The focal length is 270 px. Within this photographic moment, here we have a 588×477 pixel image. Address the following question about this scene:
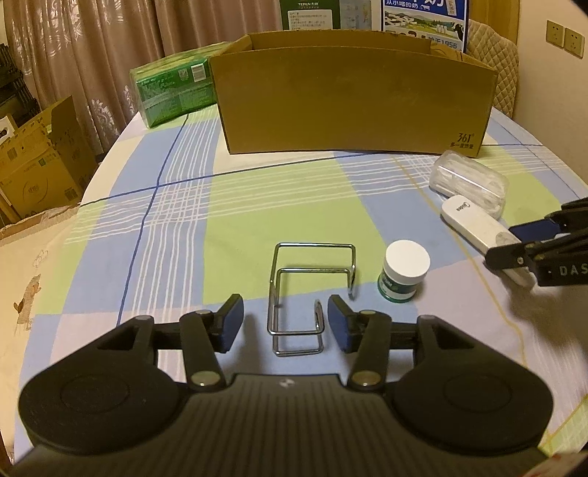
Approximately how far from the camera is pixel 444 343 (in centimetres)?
7.8

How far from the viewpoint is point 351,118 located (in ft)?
0.928

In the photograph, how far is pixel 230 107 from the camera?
0.282 m

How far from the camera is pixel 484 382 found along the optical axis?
48 millimetres

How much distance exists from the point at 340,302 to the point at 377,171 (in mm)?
203

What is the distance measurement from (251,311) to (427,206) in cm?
19.1

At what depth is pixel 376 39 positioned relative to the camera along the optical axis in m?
0.362

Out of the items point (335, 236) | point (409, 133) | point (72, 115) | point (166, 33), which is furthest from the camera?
point (166, 33)

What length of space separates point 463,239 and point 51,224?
3.737 ft

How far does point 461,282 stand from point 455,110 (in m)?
0.208

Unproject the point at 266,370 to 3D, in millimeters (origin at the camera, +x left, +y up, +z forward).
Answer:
(12, -84, 152)

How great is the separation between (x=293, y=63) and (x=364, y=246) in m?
0.193

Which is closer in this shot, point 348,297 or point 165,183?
point 348,297

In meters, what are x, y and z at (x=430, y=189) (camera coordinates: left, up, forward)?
(-0.153, 0.047, 0.261)

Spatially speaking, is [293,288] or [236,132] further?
[236,132]

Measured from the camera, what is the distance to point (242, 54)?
23.4 centimetres

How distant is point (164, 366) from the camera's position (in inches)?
6.05

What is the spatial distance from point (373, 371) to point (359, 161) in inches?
10.80

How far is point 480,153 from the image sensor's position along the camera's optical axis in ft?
1.009

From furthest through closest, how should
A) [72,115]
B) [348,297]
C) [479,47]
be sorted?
1. [72,115]
2. [479,47]
3. [348,297]

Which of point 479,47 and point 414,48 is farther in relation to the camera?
point 479,47

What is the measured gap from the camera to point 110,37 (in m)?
0.937

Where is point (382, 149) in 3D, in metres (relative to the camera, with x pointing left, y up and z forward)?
(-0.117, 0.103, 0.309)
